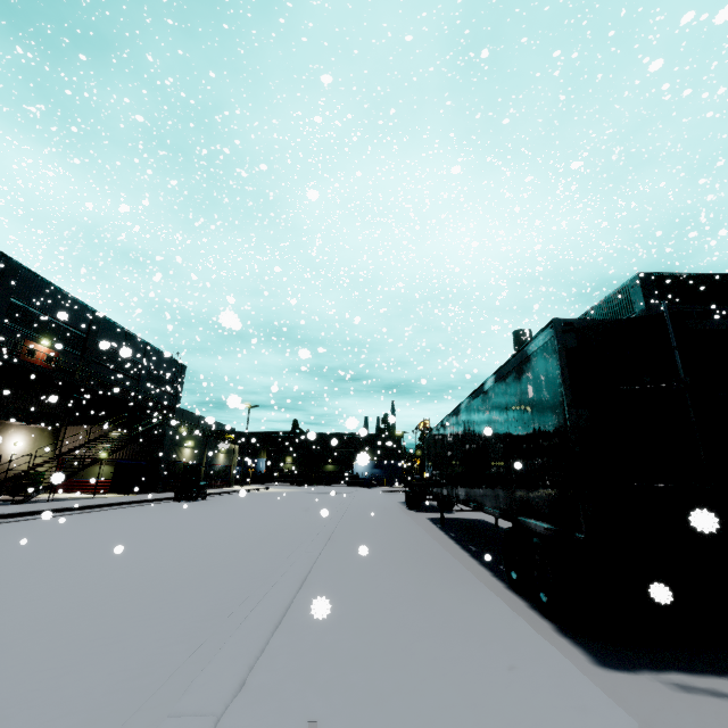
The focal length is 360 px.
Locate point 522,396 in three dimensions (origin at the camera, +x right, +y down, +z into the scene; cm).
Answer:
(265, 54, 607)

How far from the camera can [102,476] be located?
27.9m

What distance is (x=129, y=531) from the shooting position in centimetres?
1091

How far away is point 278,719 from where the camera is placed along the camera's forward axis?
2174mm

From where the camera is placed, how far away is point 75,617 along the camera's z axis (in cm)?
440

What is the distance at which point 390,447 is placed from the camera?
79.3 metres

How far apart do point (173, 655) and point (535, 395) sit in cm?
543

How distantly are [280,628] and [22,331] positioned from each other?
31.9m

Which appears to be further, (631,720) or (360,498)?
(360,498)

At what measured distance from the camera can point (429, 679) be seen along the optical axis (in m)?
2.65

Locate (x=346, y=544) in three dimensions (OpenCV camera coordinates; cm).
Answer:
(-38, 393, 794)

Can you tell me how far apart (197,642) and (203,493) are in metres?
23.5

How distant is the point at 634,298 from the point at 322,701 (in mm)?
30150

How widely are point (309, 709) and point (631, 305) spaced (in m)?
30.7

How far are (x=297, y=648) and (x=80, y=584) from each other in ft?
15.7

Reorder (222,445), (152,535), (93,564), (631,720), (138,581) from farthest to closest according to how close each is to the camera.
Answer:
(222,445)
(152,535)
(93,564)
(138,581)
(631,720)

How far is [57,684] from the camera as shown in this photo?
2979 mm

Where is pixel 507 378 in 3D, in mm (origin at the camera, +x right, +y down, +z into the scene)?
(2681, 265, 6781)

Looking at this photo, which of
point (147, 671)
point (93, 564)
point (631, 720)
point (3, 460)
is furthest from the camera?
point (3, 460)

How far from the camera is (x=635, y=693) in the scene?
11.1 feet

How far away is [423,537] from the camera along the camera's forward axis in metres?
9.09

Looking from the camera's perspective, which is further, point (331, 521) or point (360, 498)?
point (360, 498)

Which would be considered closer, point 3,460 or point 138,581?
point 138,581
